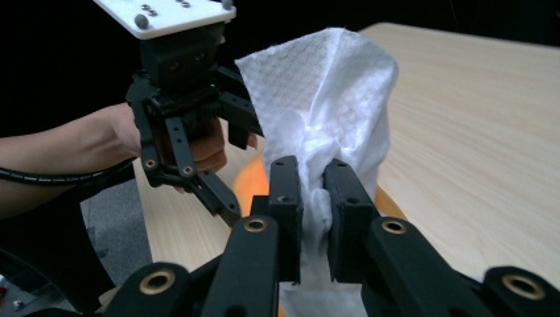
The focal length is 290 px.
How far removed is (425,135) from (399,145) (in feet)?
0.114

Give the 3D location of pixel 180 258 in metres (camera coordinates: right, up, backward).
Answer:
(-0.100, -0.101, -0.288)

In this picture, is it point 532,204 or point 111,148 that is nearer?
point 532,204

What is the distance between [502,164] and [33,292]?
1537 millimetres

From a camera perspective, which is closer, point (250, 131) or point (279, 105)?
point (279, 105)

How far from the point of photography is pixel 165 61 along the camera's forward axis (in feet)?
0.595

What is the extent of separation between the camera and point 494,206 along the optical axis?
9.77 inches

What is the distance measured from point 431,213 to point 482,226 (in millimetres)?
39

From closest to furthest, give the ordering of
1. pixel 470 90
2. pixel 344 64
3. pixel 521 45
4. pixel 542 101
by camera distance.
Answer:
1. pixel 344 64
2. pixel 542 101
3. pixel 470 90
4. pixel 521 45

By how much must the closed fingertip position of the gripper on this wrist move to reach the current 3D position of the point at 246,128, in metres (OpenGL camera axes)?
(-0.034, 0.029, -0.105)

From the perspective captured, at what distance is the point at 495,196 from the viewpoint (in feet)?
0.839

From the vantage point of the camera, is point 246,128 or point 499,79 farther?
point 499,79

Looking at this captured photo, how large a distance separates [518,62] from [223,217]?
18.45 inches

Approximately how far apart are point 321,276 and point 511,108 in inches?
14.64

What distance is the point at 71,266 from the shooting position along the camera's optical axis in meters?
0.399

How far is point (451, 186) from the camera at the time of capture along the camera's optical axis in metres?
0.275

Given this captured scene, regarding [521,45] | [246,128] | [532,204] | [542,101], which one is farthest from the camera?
[521,45]

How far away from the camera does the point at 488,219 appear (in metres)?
0.241

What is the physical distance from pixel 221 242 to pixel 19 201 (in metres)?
0.224

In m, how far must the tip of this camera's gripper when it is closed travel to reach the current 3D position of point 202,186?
0.083

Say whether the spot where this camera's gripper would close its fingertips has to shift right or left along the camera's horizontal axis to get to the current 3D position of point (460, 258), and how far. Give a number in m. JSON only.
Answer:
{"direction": "right", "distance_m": 0.132}

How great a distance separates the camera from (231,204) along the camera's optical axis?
16.3 centimetres

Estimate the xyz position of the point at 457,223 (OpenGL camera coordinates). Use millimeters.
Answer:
(153, -56, -245)

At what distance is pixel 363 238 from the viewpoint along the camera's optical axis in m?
0.073

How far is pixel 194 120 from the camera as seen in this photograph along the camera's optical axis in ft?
0.696

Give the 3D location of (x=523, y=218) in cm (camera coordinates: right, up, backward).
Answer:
(20.0, -5.0, -23.4)

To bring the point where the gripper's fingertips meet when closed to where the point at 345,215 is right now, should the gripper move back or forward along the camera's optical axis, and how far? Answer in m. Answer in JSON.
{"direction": "back", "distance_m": 0.040}
